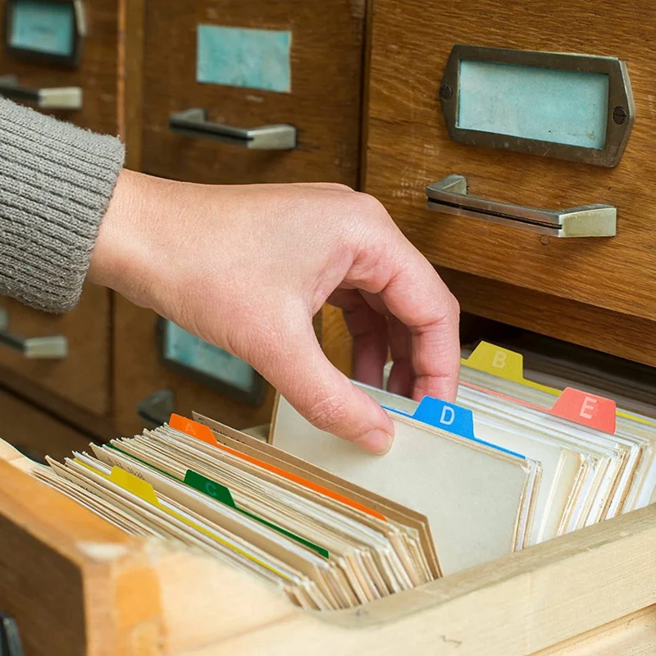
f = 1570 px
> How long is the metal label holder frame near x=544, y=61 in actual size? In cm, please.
About 7.8 centimeters, I think.
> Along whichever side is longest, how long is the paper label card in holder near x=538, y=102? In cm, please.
Probably 7.8 centimeters.
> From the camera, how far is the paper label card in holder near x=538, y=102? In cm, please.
Maybe 63.6 centimeters.
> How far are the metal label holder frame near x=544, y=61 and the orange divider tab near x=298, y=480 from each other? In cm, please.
The distance is about 19.3 centimeters.
